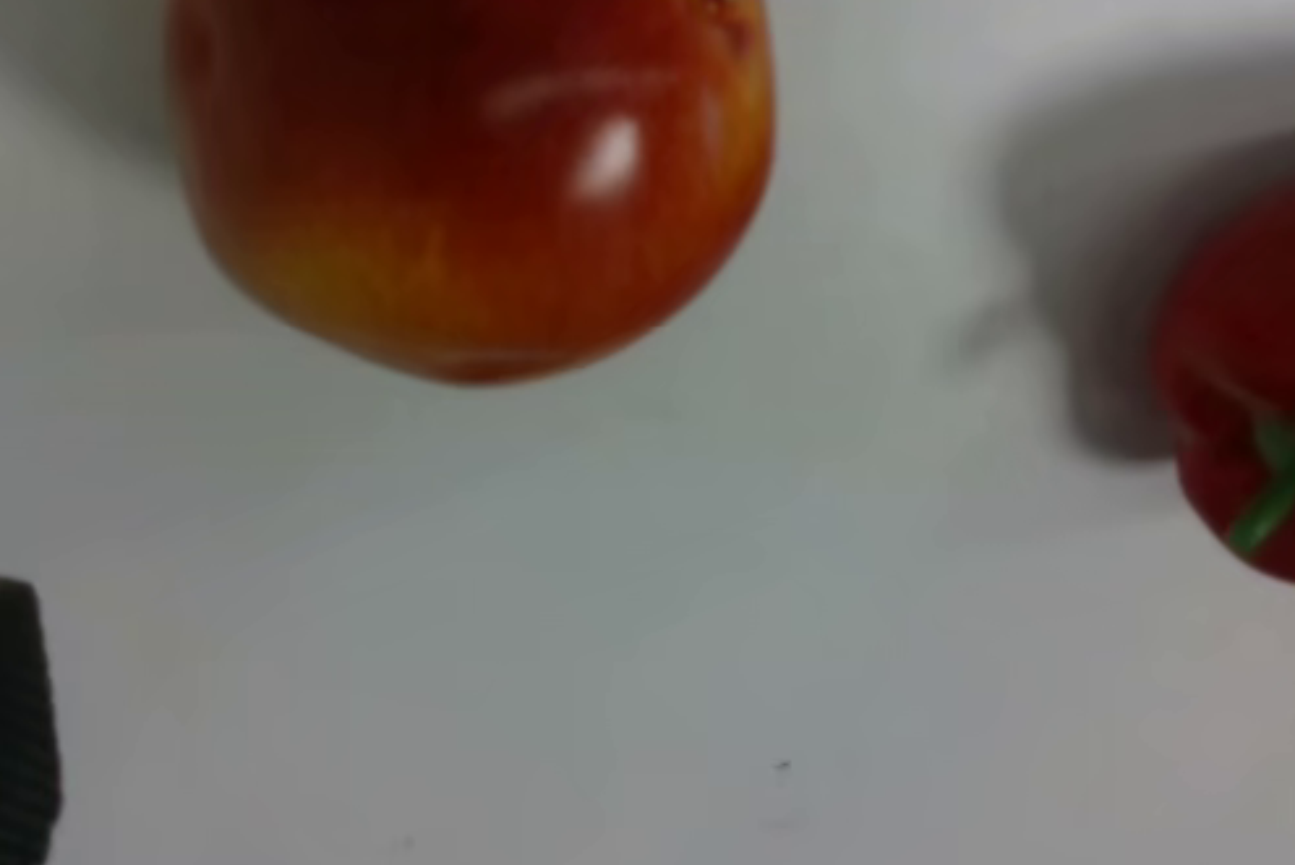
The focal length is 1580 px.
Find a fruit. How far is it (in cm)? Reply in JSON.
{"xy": [471, 35], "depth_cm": 15.6}
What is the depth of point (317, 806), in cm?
27.5
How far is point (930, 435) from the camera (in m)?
0.277
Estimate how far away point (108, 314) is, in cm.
23.1
